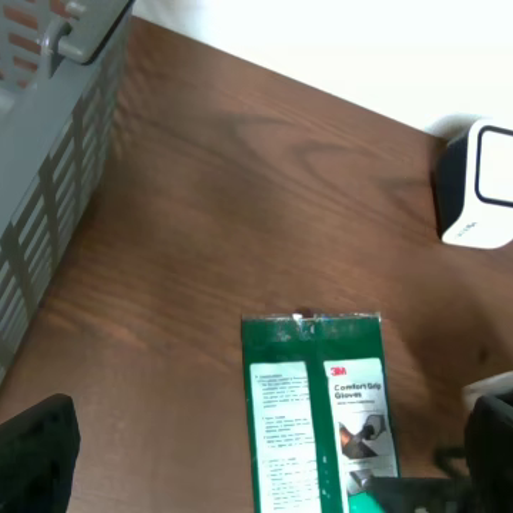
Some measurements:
hand lateral shift for the package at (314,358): Right: 4 cm
the package forward offset from the gripper tips along the tool axis: 28 cm
